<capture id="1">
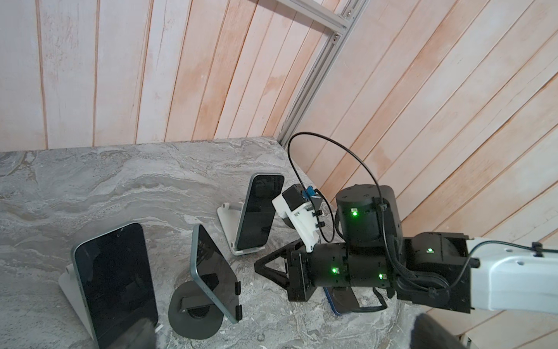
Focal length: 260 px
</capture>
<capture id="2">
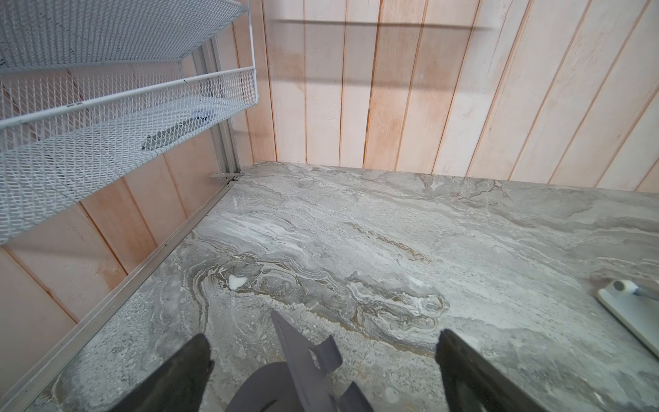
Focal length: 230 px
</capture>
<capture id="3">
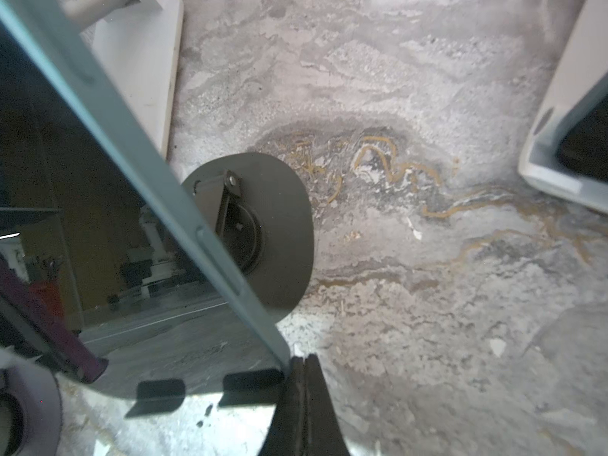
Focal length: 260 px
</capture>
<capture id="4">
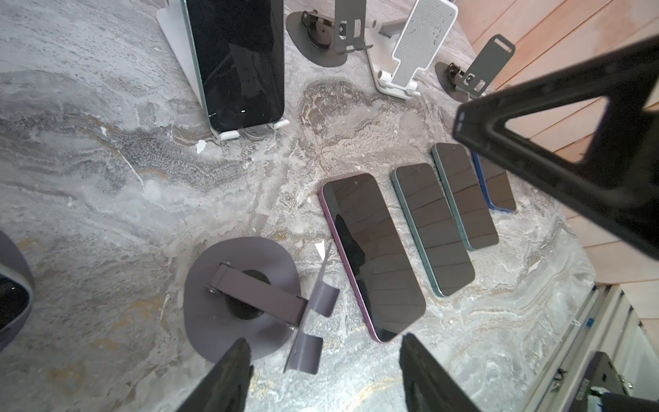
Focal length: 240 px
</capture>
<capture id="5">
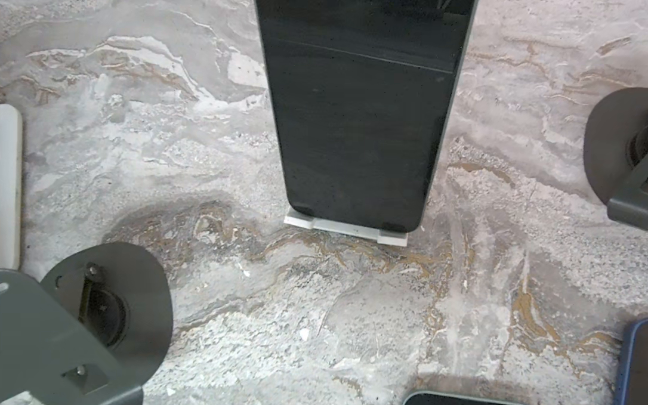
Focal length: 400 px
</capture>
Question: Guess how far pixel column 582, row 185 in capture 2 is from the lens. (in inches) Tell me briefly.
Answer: The depth is 17.0 inches.

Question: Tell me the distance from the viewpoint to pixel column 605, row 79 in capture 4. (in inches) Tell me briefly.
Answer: Approximately 3.3 inches.

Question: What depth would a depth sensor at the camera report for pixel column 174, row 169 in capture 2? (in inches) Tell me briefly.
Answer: Approximately 15.3 inches.

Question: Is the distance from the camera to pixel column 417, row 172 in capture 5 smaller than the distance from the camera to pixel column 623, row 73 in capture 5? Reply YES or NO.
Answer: YES.

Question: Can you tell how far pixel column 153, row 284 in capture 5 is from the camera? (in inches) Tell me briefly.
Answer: It's 9.3 inches away.

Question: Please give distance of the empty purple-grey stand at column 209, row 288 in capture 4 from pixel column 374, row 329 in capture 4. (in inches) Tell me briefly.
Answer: That's roughly 5.5 inches.

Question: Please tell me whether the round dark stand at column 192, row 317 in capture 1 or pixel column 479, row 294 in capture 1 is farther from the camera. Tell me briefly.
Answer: The round dark stand at column 192, row 317 in capture 1 is deeper.

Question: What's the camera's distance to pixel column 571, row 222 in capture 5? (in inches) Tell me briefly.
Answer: About 8.5 inches.

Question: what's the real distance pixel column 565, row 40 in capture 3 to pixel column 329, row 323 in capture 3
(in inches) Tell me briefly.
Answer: I'd say 5.6 inches.

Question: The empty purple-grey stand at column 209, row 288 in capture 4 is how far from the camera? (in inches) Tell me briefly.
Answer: Close to 6.1 inches.

